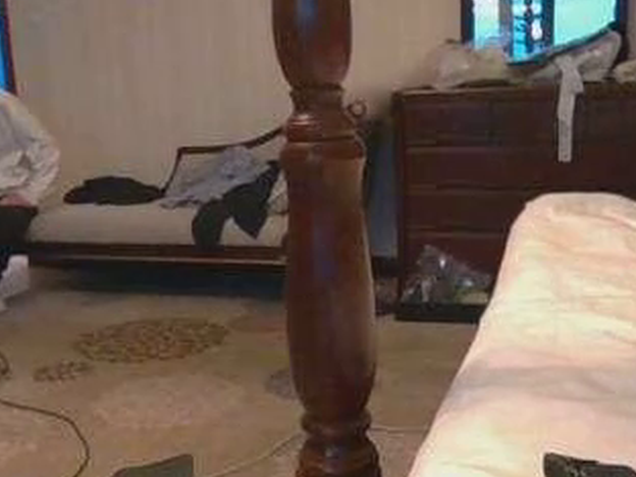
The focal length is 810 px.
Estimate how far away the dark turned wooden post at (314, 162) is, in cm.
87.0
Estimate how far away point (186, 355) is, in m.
2.866
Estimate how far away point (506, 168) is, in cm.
326.2
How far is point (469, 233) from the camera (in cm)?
336.8
